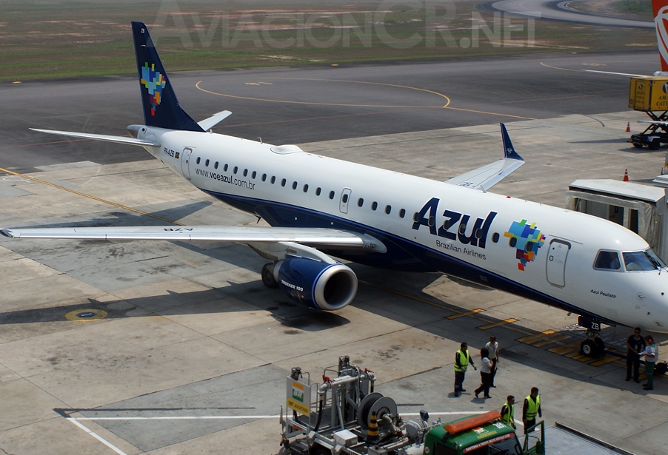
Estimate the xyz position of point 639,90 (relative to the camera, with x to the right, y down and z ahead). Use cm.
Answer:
(2122, -952, 5773)

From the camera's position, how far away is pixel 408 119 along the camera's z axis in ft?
216

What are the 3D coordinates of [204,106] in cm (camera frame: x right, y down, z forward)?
(-1083, -1013, 6953)

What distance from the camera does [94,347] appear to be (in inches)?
979

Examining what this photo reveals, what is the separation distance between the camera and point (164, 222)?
3861 centimetres

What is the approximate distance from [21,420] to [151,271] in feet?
41.0

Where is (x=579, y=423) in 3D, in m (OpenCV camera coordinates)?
(6.03, 4.82, 20.41)

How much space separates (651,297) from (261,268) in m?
15.5

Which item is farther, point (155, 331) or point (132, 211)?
point (132, 211)

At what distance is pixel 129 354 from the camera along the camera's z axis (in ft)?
80.2

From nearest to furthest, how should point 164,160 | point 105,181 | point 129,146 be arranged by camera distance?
point 164,160
point 105,181
point 129,146

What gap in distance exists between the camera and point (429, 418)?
20694 mm

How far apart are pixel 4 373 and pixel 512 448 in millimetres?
14211

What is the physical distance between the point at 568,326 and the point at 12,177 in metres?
33.5

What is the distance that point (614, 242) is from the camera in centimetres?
2384

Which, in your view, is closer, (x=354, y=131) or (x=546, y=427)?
(x=546, y=427)

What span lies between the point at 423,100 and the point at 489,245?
166ft

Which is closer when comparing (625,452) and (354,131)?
(625,452)

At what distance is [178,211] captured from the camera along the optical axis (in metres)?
40.6

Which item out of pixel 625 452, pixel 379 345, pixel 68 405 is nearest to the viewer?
pixel 625 452

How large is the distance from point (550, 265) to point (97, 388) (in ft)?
43.7

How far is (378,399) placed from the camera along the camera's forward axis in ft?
60.2

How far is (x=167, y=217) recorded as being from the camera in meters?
39.5
